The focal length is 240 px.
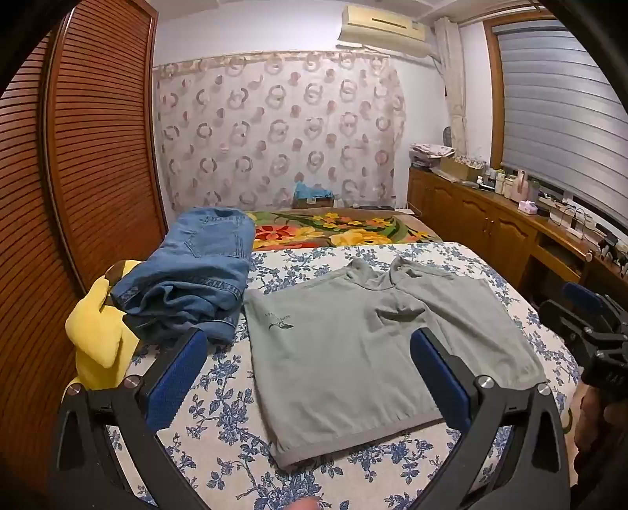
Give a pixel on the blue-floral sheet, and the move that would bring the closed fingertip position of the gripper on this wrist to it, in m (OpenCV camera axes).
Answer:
[219,423], offset (-0.089, 0.126, 0.064)

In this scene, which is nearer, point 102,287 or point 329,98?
point 102,287

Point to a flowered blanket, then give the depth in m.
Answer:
(341,230), 1.323 m

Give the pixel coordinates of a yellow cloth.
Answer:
[100,337]

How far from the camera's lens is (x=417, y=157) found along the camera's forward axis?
79.40 inches

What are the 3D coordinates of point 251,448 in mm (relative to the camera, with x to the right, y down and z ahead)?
(-53, 173, 176)

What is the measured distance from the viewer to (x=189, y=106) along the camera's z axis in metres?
1.611

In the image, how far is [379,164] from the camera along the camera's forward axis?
207.9cm

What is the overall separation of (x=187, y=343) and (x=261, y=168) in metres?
2.141

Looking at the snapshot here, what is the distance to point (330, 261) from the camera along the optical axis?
46.7 cm

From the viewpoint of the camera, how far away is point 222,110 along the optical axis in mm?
1694

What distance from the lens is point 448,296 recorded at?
0.361 metres

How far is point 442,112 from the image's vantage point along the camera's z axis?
1.880 metres

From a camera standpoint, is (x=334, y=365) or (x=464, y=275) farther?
(x=464, y=275)

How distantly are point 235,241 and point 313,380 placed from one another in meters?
0.244

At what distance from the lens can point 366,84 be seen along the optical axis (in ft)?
5.595

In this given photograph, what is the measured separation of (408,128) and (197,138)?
196.5 cm

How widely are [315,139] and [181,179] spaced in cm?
127.3

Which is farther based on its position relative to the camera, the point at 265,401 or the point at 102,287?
the point at 102,287

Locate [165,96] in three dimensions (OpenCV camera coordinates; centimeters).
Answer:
(-128.5, -150.3, 151.0)
